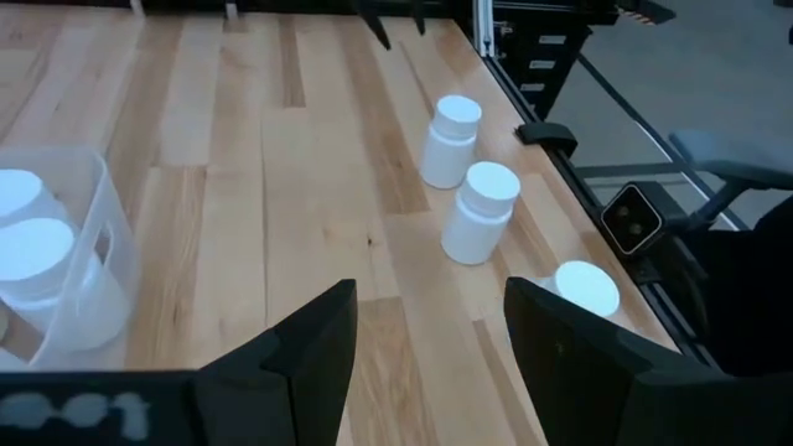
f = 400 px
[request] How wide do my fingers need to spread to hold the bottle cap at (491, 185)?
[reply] 3.4 cm.
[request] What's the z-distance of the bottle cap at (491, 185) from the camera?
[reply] 25.8 cm.
